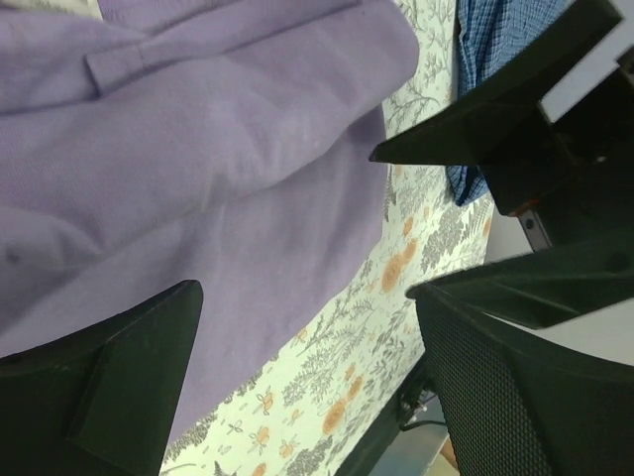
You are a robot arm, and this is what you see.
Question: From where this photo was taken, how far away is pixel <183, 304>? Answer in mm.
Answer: 129 millimetres.

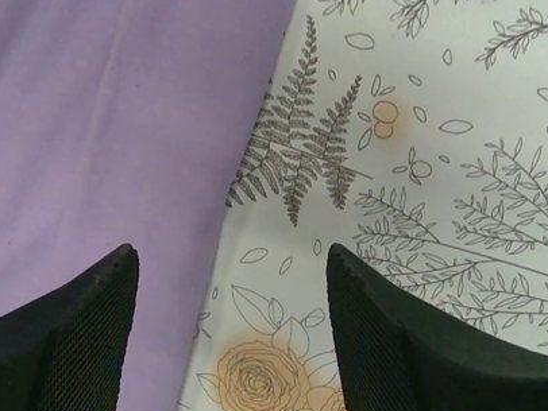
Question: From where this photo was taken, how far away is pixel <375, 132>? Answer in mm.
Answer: 195 millimetres.

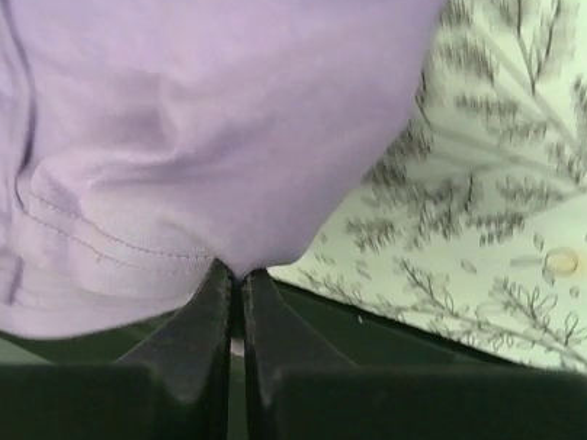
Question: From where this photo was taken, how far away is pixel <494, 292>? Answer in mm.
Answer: 198 millimetres.

